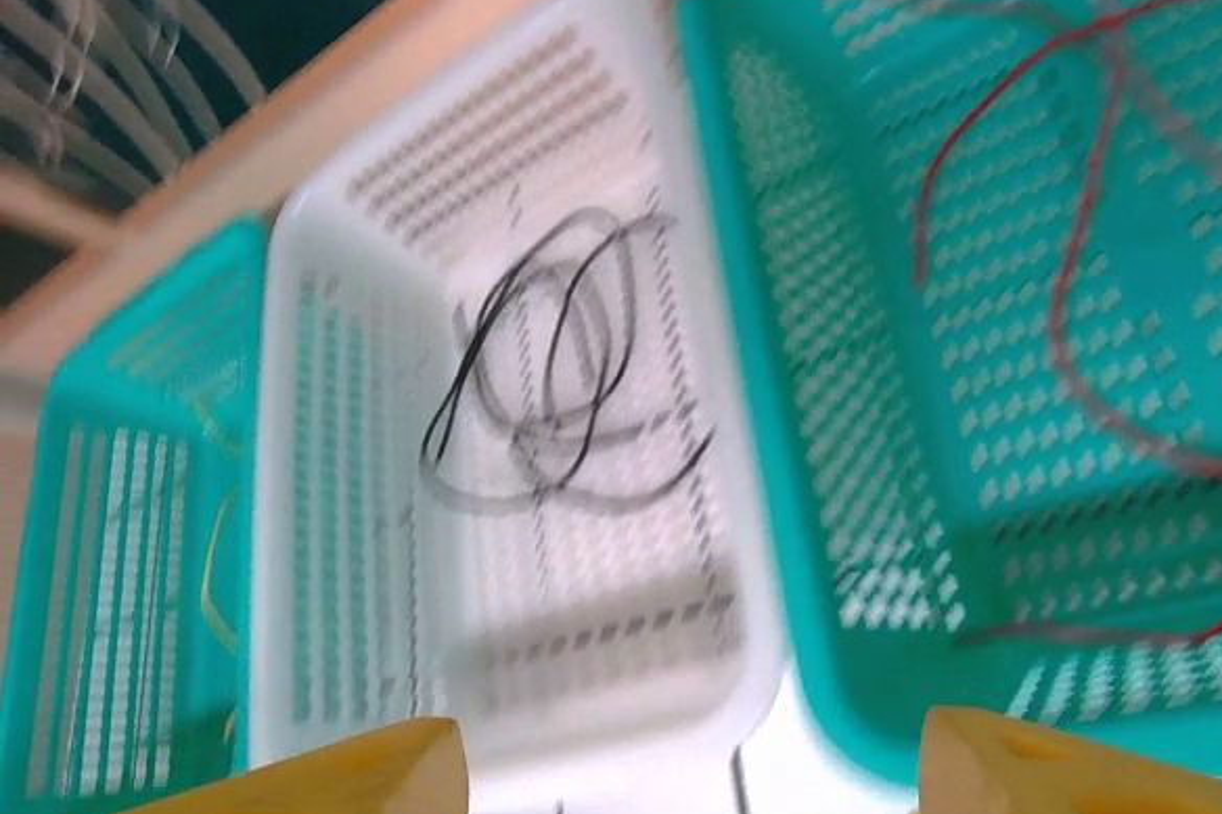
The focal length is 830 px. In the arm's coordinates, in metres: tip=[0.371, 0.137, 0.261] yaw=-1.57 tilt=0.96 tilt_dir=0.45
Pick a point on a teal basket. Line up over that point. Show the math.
Teal basket: at (951, 501)
Going straight down, the gripper lands at: (1062, 757)
Offset right in the image ≈ -0.024 m
Offset up in the image ≈ 0.096 m
Image right, in the arm's axes = (cos(yaw), sin(yaw)) = (cos(-1.57), sin(-1.57)) = (0.001, -1.000)
Image up, in the arm's axes = (-sin(yaw), cos(yaw)) = (1.000, 0.001)
Move = offset right × image right + offset up × image up = -0.024 × (0.001, -1.000) + 0.096 × (1.000, 0.001) = (0.096, 0.024) m
Goal = tip + move = (0.371, 0.137) + (0.096, 0.024) = (0.467, 0.161) m
Distance to move = √(0.096² + 0.024²) = 0.099 m
Lined up already (within 0.02 m)? 0.099 ≥ 0.02, so no
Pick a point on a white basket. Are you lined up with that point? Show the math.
White basket: at (597, 647)
Going straight down, the gripper lands at: (1062, 757)
Offset right in the image ≈ -0.200 m
Offset up in the image ≈ 0.054 m
Image right, in the arm's axes = (cos(yaw), sin(yaw)) = (cos(-1.57), sin(-1.57)) = (0.001, -1.000)
Image up, in the arm's axes = (-sin(yaw), cos(yaw)) = (1.000, 0.001)
Move = offset right × image right + offset up × image up = -0.200 × (0.001, -1.000) + 0.054 × (1.000, 0.001) = (0.054, 0.200) m
Goal = tip + move = (0.371, 0.137) + (0.054, 0.200) = (0.425, 0.337) m
Distance to move = √(0.054² + 0.200²) = 0.207 m
Lined up (within 0.02 m)? 0.207 ≥ 0.02, so no
